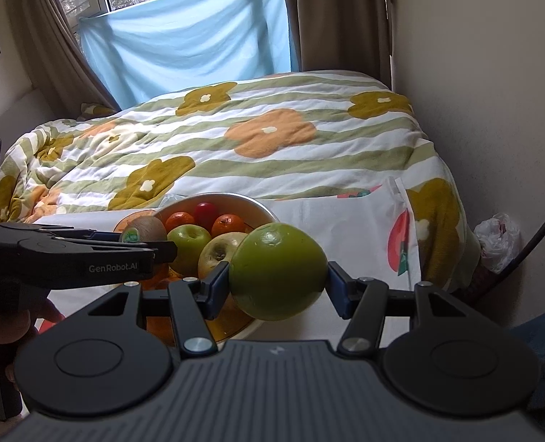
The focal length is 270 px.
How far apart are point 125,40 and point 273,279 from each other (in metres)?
1.747

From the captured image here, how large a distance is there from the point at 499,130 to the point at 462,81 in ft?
0.713

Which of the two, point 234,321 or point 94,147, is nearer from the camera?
point 234,321

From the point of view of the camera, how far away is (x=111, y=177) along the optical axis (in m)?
0.828

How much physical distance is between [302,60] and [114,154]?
3.308 ft

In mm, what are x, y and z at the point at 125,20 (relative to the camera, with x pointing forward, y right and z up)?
(1058, -871, 1154)

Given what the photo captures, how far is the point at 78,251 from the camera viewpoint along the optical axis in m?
0.115

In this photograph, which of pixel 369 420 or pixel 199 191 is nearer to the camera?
pixel 369 420

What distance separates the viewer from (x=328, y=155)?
68.3cm

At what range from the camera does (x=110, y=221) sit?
373 mm

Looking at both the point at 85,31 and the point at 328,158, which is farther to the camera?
the point at 85,31

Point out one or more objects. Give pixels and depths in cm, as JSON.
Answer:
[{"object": "green fruit", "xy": [278, 270], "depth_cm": 11.5}]

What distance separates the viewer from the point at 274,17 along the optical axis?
1.140 metres

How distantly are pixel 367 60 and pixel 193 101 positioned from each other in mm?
891

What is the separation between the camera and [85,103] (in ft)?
4.527

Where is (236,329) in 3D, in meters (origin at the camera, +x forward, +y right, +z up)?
(0.222, -0.031, -0.096)

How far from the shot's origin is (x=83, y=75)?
1184 millimetres

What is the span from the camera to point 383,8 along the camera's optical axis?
0.866 metres
